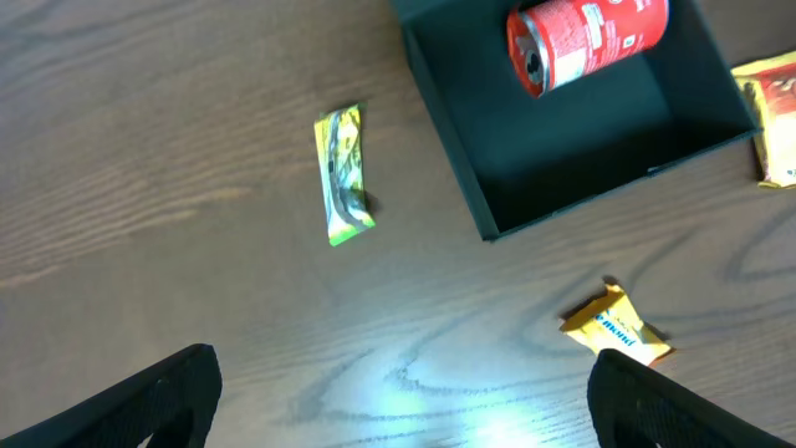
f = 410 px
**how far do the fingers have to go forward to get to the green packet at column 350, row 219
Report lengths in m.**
about 0.245 metres

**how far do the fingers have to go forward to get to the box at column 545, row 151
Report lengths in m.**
about 0.285 metres

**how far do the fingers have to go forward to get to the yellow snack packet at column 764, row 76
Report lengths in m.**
about 0.280 metres

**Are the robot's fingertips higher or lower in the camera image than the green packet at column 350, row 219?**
lower

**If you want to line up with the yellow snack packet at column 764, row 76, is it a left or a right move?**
right

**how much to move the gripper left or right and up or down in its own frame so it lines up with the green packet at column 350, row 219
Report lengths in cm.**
left: 4.4 centimetres and down: 7.8 centimetres

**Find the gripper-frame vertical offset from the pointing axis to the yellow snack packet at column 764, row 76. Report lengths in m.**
up: 0.036 metres

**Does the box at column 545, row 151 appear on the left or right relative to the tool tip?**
right

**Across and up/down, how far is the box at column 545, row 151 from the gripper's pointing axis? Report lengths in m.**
right: 0.130 metres and down: 0.029 metres

